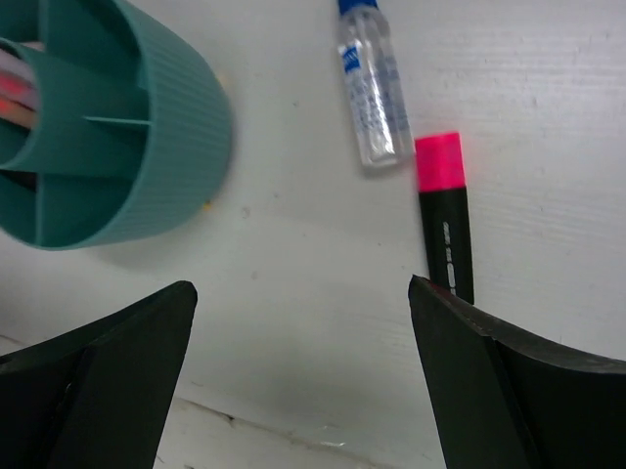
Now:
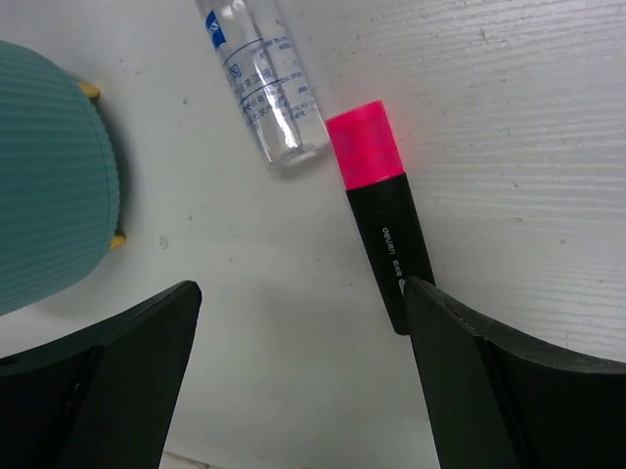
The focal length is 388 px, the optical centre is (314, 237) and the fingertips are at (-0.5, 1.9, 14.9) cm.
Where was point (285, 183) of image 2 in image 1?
[368, 179]
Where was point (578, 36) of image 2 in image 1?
[598, 116]
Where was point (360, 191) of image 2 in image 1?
[428, 194]
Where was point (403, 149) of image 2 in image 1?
[466, 170]
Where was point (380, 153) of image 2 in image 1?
[448, 170]
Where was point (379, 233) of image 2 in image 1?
[438, 226]
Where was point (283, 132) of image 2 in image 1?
[386, 140]
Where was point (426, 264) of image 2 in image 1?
[469, 257]
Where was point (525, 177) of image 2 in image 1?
[549, 204]
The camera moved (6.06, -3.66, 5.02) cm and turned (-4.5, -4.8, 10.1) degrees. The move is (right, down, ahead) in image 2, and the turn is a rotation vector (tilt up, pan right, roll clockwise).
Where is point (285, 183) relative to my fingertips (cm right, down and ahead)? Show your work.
Match in image 1: (368, 179)
Lens distortion: small
Without the rotation = (368, 179) rotated by (4.5, 4.8, -10.1) degrees = (388, 135)
Disparity in x = 388 - 285 = 103 px
Pixels from centre = 388 - 314 = 74 px
Depth = (focal length * move right - pixels from centre * move ahead) / disparity = (388 * 6.06 - 74 * 5.02) / 103 = (2351.28 - 371.48) / 103 = 1979.8 / 103 = 19.2 cm
Right of the camera = (x - centre x) * depth / focal length = (285 - 314) * 19.2 / 388 = -1.4 cm
Down from the camera = (y - centre y) * depth / focal length = (183 - 237) * 19.2 / 388 = -2.7 cm
Offset = (right, down, depth) - fingertips = (-1.4, -2.7, 19.2) - (-0.5, 1.9, 14.9) = (-0.9, -4.6, 4.3) cm
Between the fingers? no
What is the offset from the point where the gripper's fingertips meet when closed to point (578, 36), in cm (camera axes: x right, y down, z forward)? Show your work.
Match in image 1: (598, 116)
Lens distortion: small
Without the rotation = (598, 116) rotated by (4.5, 4.8, -10.1) degrees = (631, 15)
Disparity in x = 631 - 578 = 53 px
Pixels from centre = 631 - 314 = 317 px
Depth = (focal length * move right - pixels from centre * move ahead) / disparity = (388 * 6.06 - 317 * 5.02) / 53 = (2351.28 - 1591.34) / 53 = 759.94 / 53 = 14.3 cm
Right of the camera: about 9.9 cm
Down from the camera: about -7.5 cm
Offset = (right, down, depth) - fingertips = (9.9, -7.5, 14.3) - (-0.5, 1.9, 14.9) = (10.4, -9.4, -0.6) cm
Between the fingers? no
